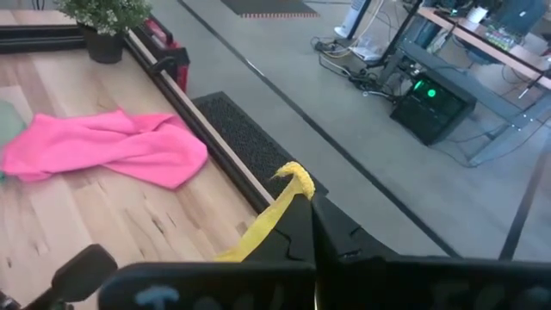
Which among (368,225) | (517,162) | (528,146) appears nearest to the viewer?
(368,225)

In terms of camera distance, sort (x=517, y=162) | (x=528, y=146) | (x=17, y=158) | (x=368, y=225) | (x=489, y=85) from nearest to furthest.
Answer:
(x=17, y=158) < (x=368, y=225) < (x=489, y=85) < (x=517, y=162) < (x=528, y=146)

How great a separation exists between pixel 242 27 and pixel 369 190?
2.203 meters

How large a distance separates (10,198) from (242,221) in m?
0.320

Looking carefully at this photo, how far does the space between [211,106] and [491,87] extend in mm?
2400

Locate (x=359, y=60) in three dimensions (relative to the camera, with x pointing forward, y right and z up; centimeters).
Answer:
(311.5, 91.5, 107.7)

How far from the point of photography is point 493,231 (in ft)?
6.334

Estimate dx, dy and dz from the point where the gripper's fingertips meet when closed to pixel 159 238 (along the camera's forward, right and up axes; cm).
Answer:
(29.3, -18.1, -9.9)

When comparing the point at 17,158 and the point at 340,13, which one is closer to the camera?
the point at 17,158

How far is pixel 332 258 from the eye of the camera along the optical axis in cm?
6.8

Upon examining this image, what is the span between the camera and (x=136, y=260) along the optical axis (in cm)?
37.3

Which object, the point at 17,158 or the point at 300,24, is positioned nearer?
the point at 17,158

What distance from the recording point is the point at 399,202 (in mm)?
1834

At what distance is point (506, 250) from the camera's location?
183.9 centimetres

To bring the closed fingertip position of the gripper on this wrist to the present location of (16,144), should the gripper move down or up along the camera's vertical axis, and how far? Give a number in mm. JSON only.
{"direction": "up", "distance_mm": 38}

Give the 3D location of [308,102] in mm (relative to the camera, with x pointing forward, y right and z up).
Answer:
(2360, 262, 464)

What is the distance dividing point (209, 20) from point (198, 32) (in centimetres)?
32.8

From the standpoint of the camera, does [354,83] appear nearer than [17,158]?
No

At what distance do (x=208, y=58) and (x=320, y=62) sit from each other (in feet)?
3.952

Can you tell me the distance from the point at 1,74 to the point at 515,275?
29.27 inches

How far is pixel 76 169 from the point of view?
0.432m

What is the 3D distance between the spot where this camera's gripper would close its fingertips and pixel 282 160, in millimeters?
857

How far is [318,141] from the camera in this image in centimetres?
202.5

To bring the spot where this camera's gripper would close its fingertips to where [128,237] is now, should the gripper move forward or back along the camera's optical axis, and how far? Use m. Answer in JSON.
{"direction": "forward", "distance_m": 0.280}

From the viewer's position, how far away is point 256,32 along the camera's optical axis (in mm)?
2998

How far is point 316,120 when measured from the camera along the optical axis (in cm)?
219.9

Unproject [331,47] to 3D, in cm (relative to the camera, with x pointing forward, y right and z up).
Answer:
(314.6, 61.3, 123.3)
